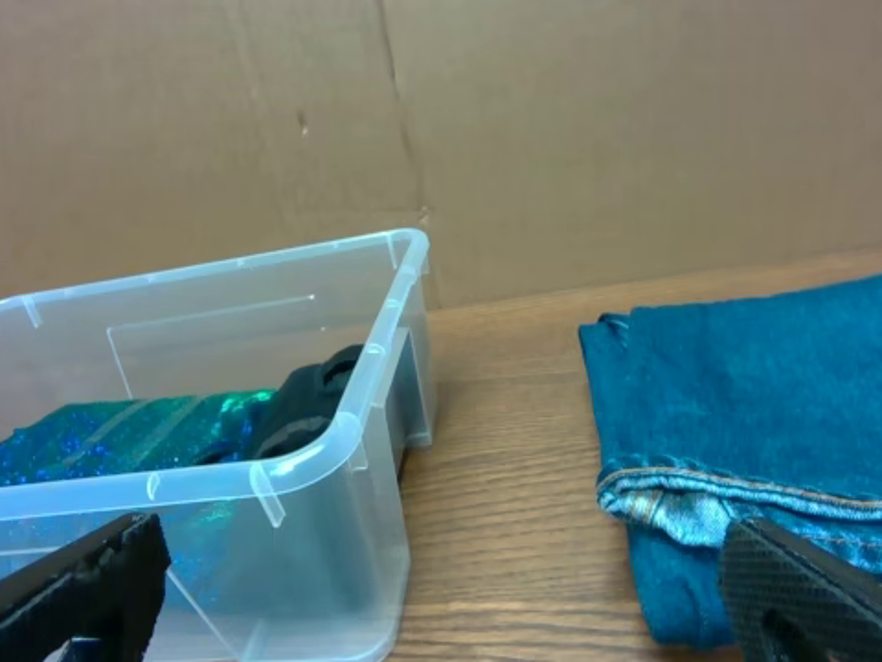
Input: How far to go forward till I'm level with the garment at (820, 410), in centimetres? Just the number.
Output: 19.5
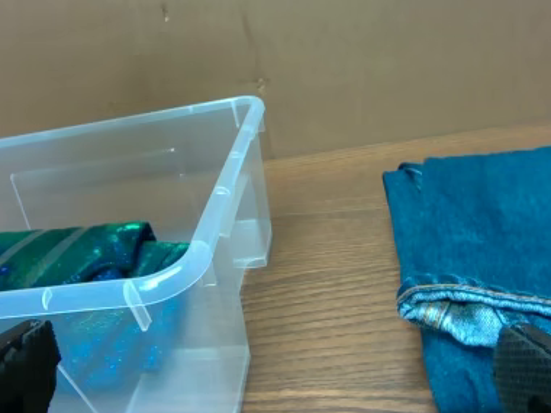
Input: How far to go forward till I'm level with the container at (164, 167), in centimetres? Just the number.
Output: 36.8
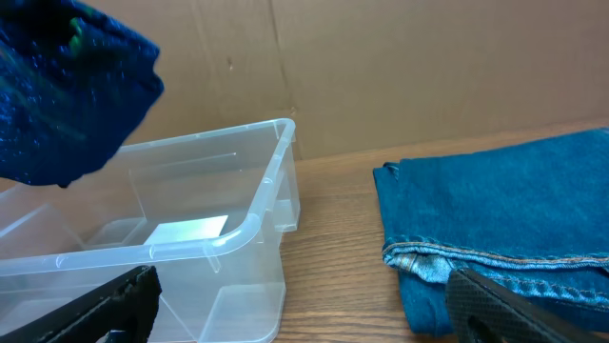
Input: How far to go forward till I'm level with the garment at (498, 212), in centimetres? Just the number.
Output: 19.5
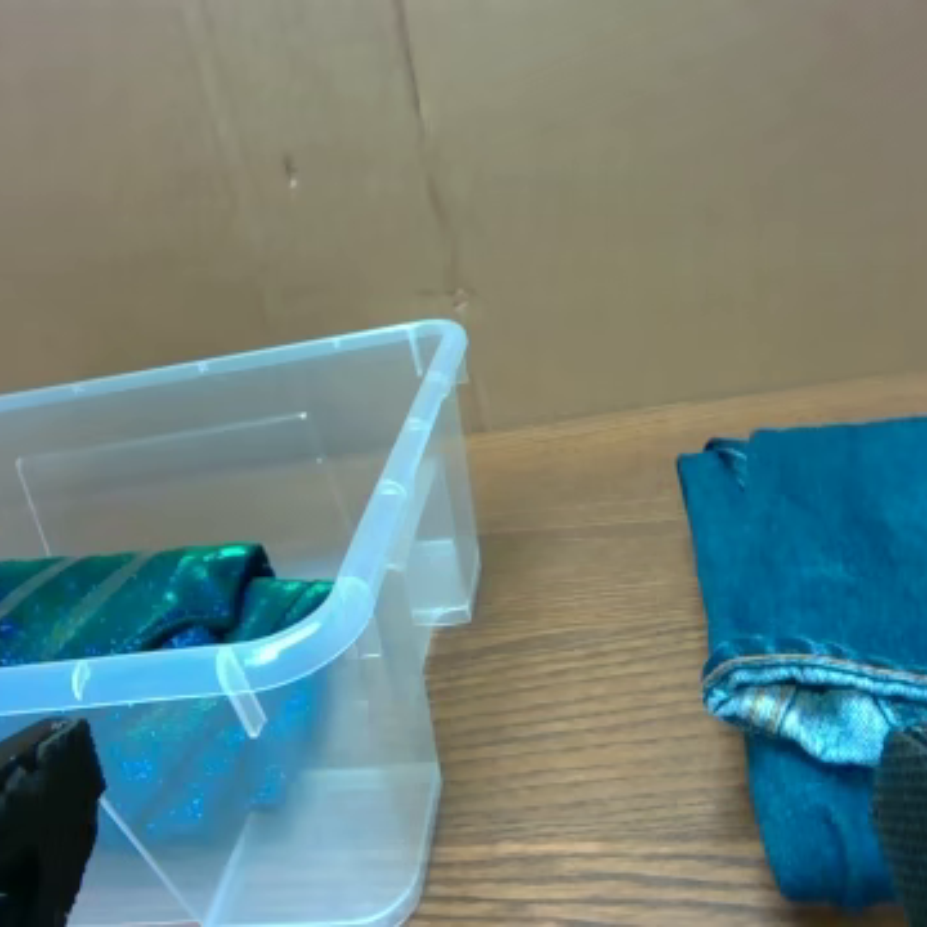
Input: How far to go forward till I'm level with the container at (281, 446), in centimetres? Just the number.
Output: 36.8
